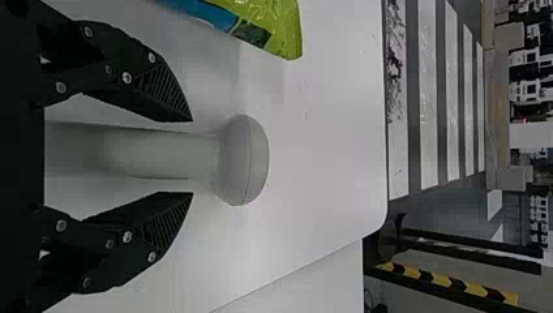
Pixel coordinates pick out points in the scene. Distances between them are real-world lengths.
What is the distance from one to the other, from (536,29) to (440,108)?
19.482ft

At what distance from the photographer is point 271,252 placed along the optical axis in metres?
0.30

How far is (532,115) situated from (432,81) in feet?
22.14

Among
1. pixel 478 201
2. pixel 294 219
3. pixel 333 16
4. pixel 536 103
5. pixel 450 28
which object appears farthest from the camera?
pixel 536 103

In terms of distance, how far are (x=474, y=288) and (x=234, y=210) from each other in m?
2.07

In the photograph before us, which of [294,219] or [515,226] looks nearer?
[294,219]

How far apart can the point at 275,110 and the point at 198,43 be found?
103mm

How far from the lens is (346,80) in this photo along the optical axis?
0.41m

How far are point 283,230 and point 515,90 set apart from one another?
9.09 metres

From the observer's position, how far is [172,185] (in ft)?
0.74

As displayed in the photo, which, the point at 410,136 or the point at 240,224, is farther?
the point at 410,136

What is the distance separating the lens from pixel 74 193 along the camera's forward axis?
18.1 centimetres

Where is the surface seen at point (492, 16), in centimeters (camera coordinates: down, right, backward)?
(-254.6, 386.5, -513.6)

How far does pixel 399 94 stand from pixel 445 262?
1.39m

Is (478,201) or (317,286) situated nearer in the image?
(317,286)

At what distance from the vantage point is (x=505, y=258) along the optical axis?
1638 millimetres

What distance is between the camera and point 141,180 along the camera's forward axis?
210mm

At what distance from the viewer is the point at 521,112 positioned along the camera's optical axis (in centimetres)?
758.5

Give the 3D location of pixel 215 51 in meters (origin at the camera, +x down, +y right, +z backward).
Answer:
(-0.094, -0.059, -0.256)

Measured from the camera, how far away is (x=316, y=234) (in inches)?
14.00

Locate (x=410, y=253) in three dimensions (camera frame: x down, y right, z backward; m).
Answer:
(0.857, 1.124, -2.451)

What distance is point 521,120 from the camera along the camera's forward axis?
6981 mm

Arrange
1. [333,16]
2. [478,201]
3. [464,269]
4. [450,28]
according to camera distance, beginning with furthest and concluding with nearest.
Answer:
1. [478,201]
2. [450,28]
3. [464,269]
4. [333,16]
